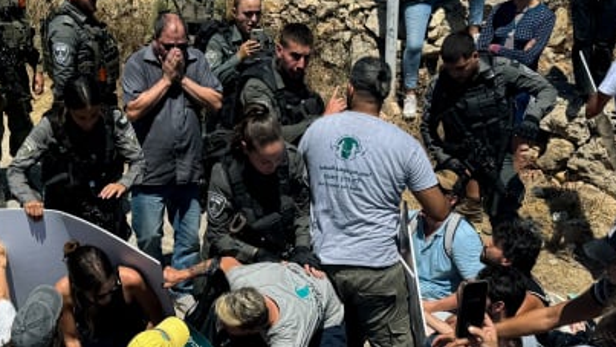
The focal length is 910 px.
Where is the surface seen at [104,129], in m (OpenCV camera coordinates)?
(-1.14, -0.25, 5.01)

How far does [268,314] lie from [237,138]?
3.63 feet

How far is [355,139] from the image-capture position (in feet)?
14.4

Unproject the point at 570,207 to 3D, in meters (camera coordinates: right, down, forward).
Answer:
(2.10, 0.28, 7.77)

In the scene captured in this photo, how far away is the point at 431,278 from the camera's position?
483 cm

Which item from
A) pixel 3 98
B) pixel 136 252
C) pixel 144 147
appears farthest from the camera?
pixel 3 98

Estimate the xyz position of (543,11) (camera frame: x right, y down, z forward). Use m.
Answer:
(1.79, -1.25, 7.44)

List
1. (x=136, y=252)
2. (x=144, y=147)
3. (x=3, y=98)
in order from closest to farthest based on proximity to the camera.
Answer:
(x=136, y=252)
(x=144, y=147)
(x=3, y=98)

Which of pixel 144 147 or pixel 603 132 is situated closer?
pixel 144 147

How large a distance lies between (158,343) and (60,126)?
6.03 feet

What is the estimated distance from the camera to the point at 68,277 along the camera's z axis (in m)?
4.13

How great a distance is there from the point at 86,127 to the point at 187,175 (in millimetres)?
777

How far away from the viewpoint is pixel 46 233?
4.48 metres

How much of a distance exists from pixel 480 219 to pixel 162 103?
274 cm

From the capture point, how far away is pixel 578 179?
26.3 feet

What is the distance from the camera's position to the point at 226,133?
516 cm

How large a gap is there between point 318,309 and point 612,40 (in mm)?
4968

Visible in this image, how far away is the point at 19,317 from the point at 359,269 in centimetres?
166

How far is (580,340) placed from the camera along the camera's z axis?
457 cm

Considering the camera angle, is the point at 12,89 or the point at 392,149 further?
the point at 12,89

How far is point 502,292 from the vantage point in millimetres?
4265

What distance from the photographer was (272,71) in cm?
588

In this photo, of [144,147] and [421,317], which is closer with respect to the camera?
[421,317]
